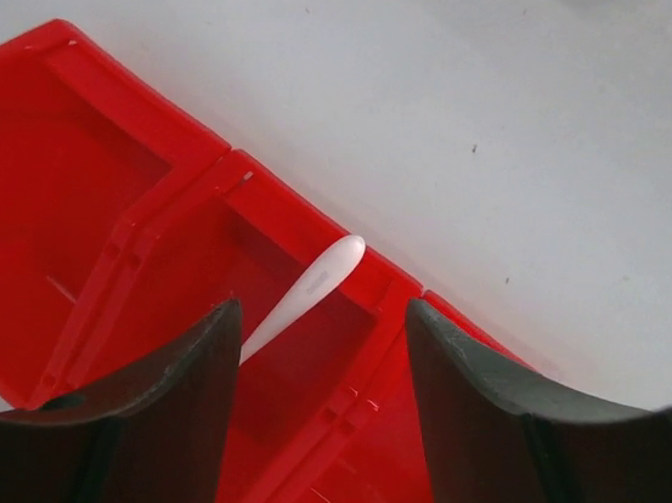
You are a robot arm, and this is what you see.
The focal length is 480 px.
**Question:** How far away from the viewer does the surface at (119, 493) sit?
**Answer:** approx. 6 cm

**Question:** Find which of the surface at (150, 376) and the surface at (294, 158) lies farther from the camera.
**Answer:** the surface at (294, 158)

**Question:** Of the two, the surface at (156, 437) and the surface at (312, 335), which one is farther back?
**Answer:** the surface at (312, 335)

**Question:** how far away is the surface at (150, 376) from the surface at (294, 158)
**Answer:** approx. 18 cm

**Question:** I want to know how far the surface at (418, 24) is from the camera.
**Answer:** approx. 22 cm

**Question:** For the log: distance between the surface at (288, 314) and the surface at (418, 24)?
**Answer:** approx. 15 cm

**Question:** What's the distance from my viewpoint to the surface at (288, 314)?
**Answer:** approx. 22 cm

